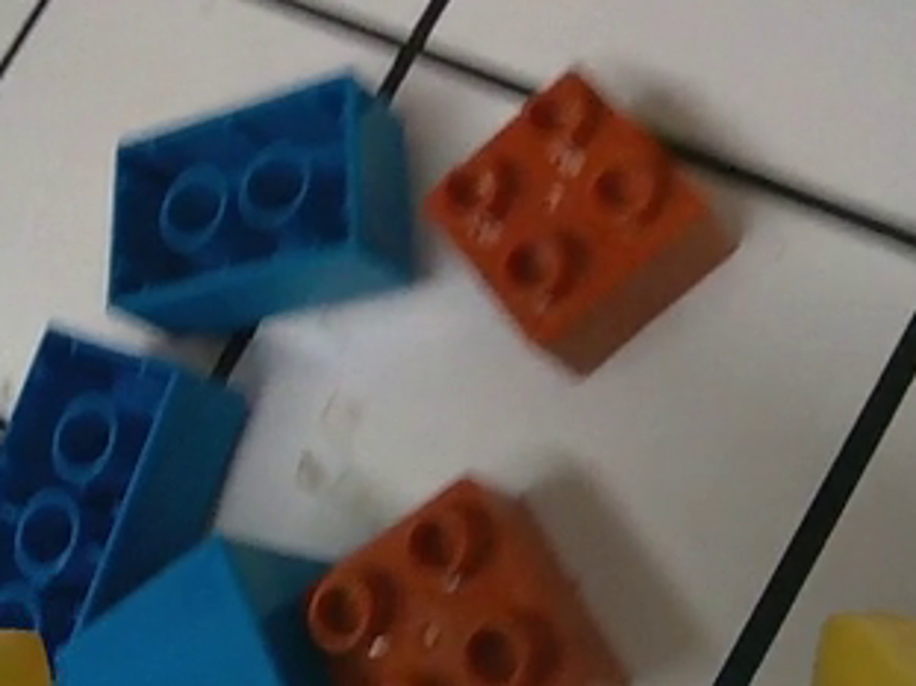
If the picture were gradually cropped from its right side, which of the blue brick located at column 266, row 207 or the orange-brown brick located at column 463, row 643 would survive longer? Answer in JSON.
=> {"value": "the blue brick"}
A crop window is centered on the blue brick located at column 266, row 207. To re-center it on the orange-brown brick located at column 463, row 643, which way should it slide, right or left? Answer in JSON.
=> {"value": "right"}
Using the usual image convention with the origin at the top-left corner, which has a smaller row index: the orange-brown brick located at column 463, row 643 or the blue brick located at column 266, row 207? Answer in JSON.
=> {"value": "the blue brick"}
